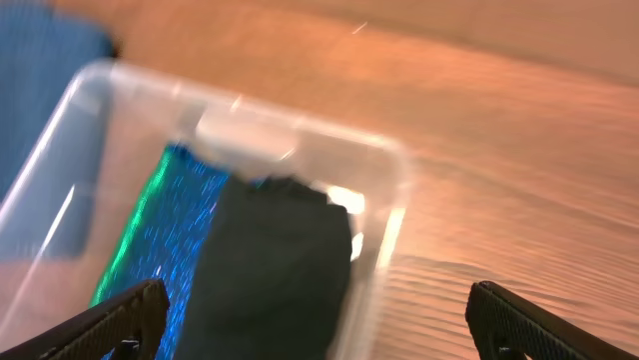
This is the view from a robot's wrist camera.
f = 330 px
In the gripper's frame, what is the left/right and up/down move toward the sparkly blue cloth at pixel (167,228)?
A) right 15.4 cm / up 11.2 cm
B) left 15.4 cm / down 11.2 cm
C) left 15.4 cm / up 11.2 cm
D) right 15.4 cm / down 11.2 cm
B) left 15.4 cm / down 11.2 cm
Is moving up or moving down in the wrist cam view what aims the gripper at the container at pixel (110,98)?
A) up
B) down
A) up
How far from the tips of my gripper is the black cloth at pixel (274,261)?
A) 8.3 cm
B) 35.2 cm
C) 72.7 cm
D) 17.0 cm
D) 17.0 cm
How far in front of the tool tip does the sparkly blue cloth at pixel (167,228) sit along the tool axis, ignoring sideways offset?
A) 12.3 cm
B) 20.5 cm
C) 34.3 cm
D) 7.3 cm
B) 20.5 cm
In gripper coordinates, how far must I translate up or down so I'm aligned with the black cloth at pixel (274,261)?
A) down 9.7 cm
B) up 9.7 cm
A) down 9.7 cm
